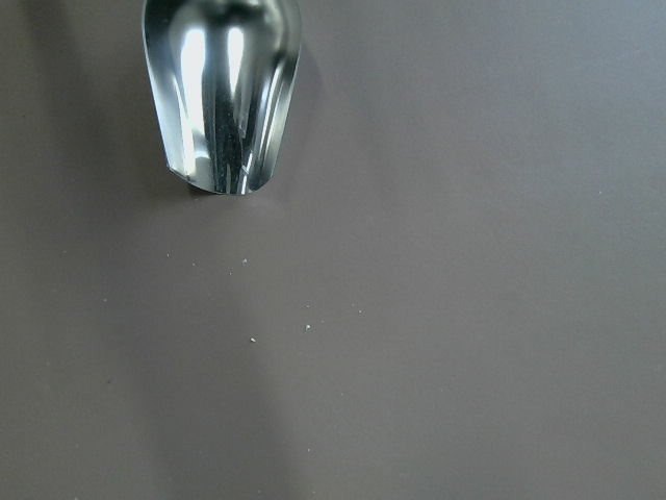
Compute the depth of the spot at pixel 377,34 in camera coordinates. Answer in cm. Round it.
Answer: around 33 centimetres
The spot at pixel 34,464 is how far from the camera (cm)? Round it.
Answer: around 35 centimetres
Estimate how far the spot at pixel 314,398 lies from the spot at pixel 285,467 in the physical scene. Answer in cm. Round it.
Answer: around 5 centimetres
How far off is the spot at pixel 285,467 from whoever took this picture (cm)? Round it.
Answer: around 35 centimetres
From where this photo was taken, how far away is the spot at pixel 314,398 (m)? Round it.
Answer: around 0.34 metres
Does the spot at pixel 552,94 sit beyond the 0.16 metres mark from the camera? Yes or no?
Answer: yes
